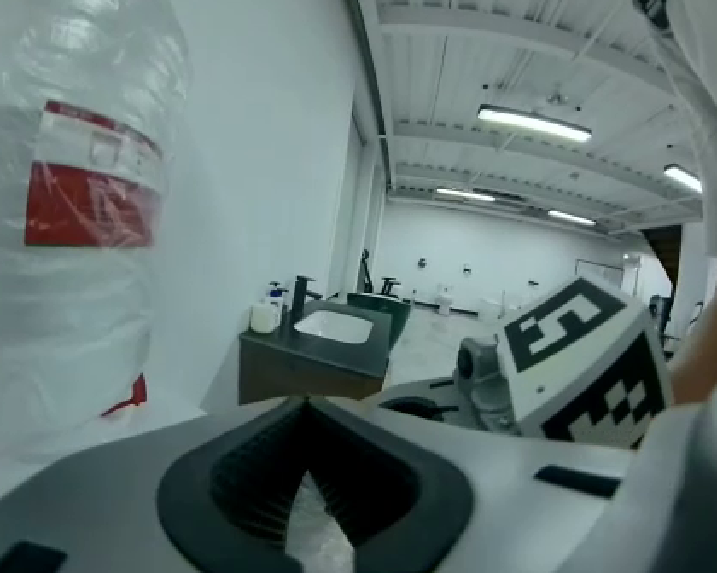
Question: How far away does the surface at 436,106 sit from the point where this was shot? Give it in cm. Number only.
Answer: 263.8

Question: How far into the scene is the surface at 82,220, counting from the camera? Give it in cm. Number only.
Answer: 11.3

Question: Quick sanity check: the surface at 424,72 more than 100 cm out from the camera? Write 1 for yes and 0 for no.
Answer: 1

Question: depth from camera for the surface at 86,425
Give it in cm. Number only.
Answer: 15.5

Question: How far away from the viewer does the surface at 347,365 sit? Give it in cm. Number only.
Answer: 77.6

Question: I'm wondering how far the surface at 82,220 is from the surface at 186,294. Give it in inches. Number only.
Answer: 17.6

